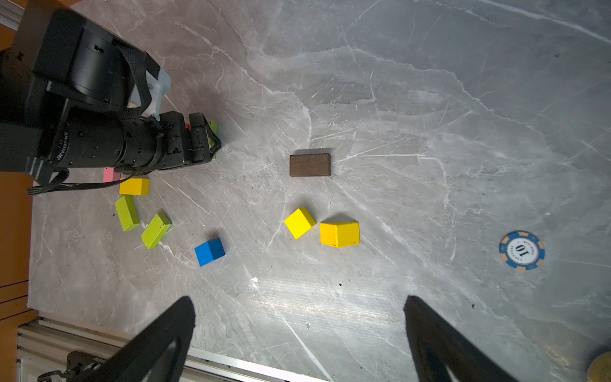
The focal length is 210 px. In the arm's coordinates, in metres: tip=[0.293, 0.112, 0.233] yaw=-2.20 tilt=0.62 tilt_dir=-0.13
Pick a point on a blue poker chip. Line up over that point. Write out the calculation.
Blue poker chip: pixel (522, 250)
Going straight down, the gripper lands at: (345, 236)
Error right in the picture ≈ 0.195 m
Error up in the picture ≈ -0.010 m
Picture right, in the arm's axes = (cos(yaw), sin(yaw)) = (cos(-2.20), sin(-2.20)) = (-0.589, -0.808)
Picture up, in the arm's axes = (-sin(yaw), cos(yaw)) = (0.808, -0.589)
Move = error right × picture right + error up × picture up = 0.195 × (-0.589, -0.808) + (-0.010) × (0.808, -0.589) = (-0.123, -0.152) m
New position = tip + move = (0.293, 0.112) + (-0.123, -0.152) = (0.170, -0.040) m
Distance to move = √((-0.123)² + (-0.152)²) = 0.196 m
Already lined up (within 0.02 m)? 0.196 ≥ 0.02, so no
